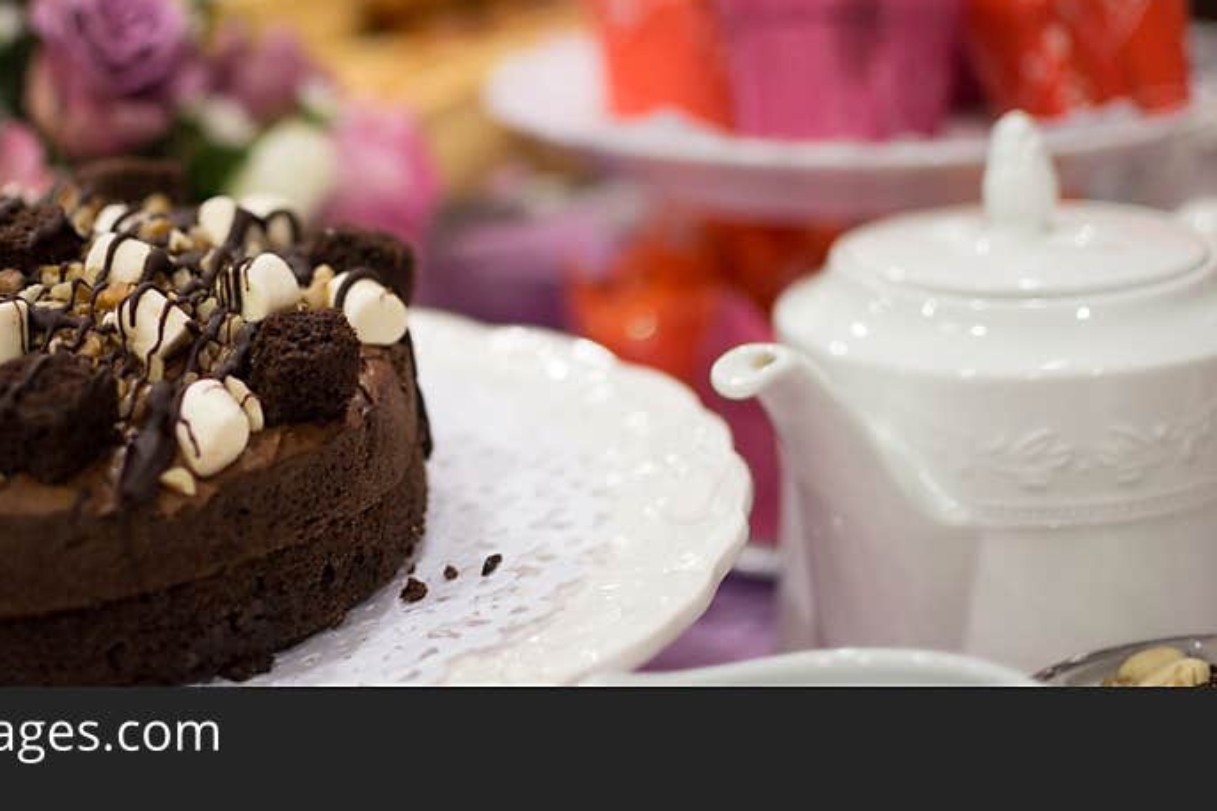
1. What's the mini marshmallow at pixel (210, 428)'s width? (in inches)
About 0.8 in across.
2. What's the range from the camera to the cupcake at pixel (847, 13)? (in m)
Looks like 1.074 m.
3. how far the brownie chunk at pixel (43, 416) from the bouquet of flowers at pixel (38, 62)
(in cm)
Around 33.8 cm, point to point.
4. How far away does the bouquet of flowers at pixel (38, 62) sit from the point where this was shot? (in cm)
Estimated at 107.0 cm.
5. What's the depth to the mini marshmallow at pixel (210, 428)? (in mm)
Estimated at 768 mm.
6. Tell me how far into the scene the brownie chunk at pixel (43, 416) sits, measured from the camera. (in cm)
75.3 cm or so.
